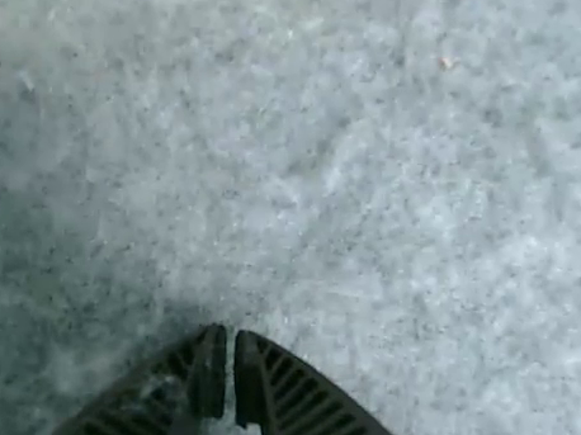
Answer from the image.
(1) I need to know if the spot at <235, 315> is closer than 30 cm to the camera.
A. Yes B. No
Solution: A.
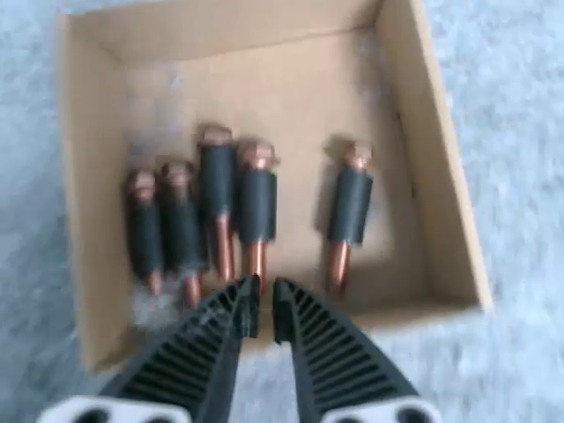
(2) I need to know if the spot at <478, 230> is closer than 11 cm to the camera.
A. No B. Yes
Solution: A.
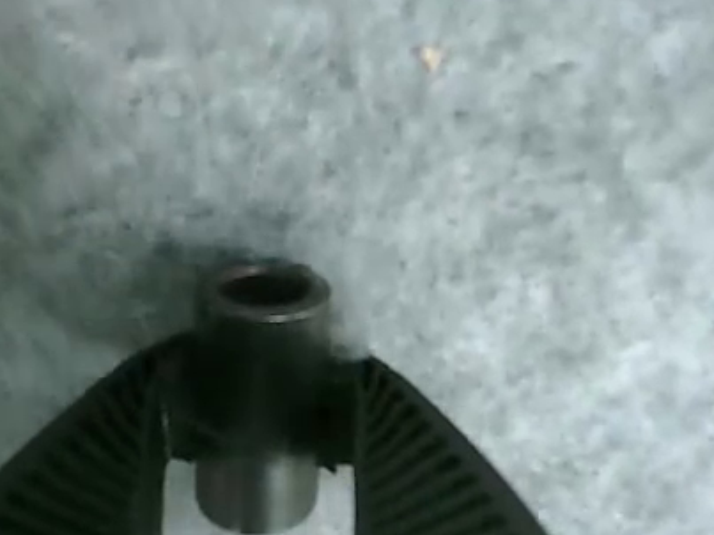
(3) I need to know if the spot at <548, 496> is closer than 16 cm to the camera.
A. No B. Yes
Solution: B.
